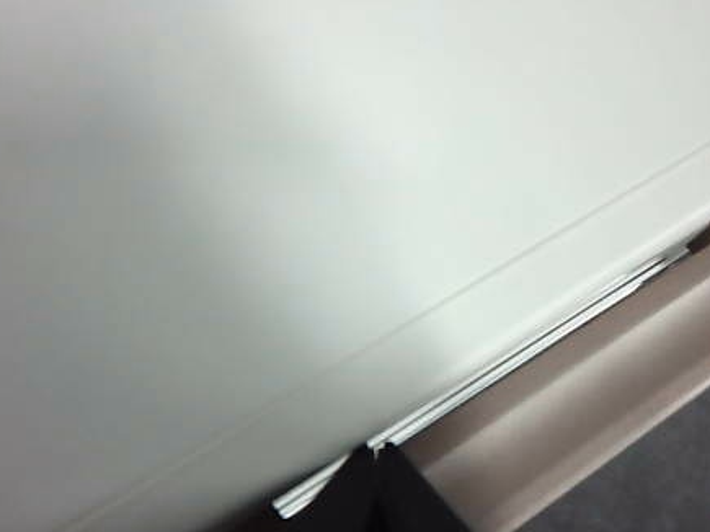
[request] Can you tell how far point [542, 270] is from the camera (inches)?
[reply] 4.8 in
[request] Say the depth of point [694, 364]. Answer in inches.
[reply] 5.6 in
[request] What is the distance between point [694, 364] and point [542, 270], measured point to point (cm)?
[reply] 4.3 cm
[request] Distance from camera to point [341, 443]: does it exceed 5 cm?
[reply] yes
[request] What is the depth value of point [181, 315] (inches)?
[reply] 4.3 in
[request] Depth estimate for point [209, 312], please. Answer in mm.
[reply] 111 mm
